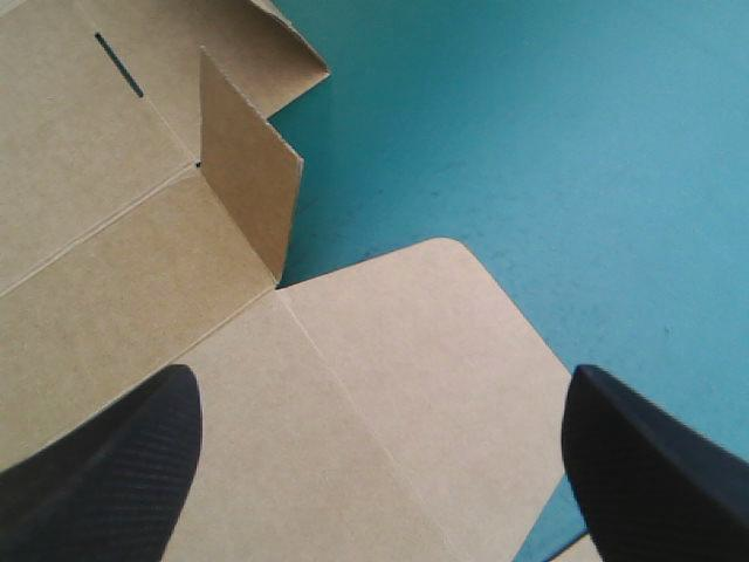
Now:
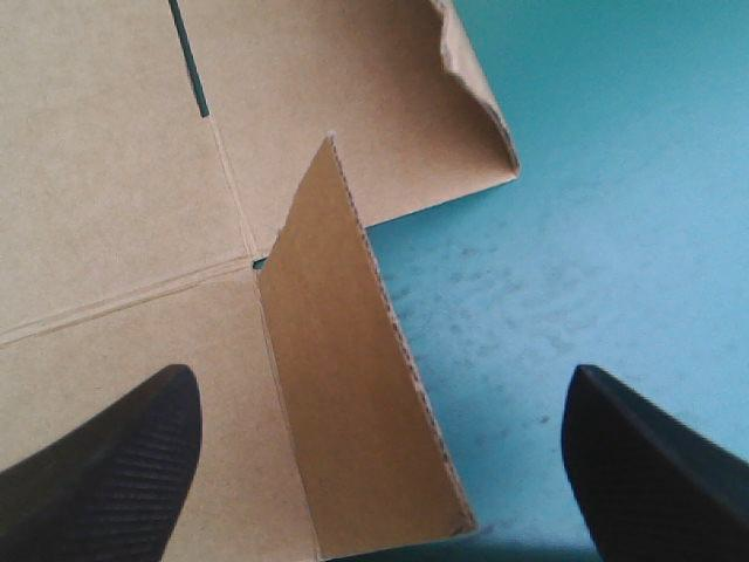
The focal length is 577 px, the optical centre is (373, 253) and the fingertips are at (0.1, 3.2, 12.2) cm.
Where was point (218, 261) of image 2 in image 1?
[175, 171]
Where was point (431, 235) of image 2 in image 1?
[294, 119]
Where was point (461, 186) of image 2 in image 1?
[300, 88]
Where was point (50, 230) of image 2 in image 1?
[72, 186]
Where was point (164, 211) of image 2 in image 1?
[135, 154]
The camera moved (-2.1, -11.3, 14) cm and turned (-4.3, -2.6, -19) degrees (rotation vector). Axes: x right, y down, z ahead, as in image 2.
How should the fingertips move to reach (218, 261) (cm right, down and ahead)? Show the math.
In image 1: (175, 171)
Lens distortion: small
With the camera's turn undone = (175, 171) rotated by (4.3, 2.6, 19) degrees = (245, 72)
Parallax in y = 72 - 261 = -189 px
Pixels from centre = 72 - 253 = -181 px
Depth = (focal length * move down - pixels from centre * move ahead) / parallax = (577 * (-11.3) - (-181) * 14) / (-189) = (-6520.1 - (-2534)) / (-189) = -3986.1 / (-189) = 21.1 cm
Right of the camera = (x - centre x) * depth / focal length = (218 - 373) * 21.1 / 577 = -5.7 cm
Down from the camera = (y - centre y) * depth / focal length = (261 - 253) * 21.1 / 577 = 0.3 cm
Offset = (right, down, depth) - fingertips = (-5.7, 0.3, 21.1) - (0.1, 3.2, 12.2) = (-5.8, -2.9, 8.9) cm
Is that point where the fingertips would close? no
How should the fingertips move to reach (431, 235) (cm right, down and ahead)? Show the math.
In image 1: (294, 119)
Lens distortion: small
With the camera's turn undone = (294, 119) rotated by (4.3, 2.6, 19) degrees = (375, 59)
Parallax in y = 59 - 235 = -176 px
Pixels from centre = 59 - 253 = -194 px
Depth = (focal length * move down - pixels from centre * move ahead) / parallax = (577 * (-11.3) - (-194) * 14) / (-176) = (-6520.1 - (-2716)) / (-176) = -3804.1 / (-176) = 21.6 cm
Right of the camera = (x - centre x) * depth / focal length = (431 - 373) * 21.6 / 577 = 2.2 cm
Down from the camera = (y - centre y) * depth / focal length = (235 - 253) * 21.6 / 577 = -0.7 cm
Offset = (right, down, depth) - fingertips = (2.2, -0.7, 21.6) - (0.1, 3.2, 12.2) = (2.1, -3.9, 9.4) cm
Is that point where the fingertips would close? no
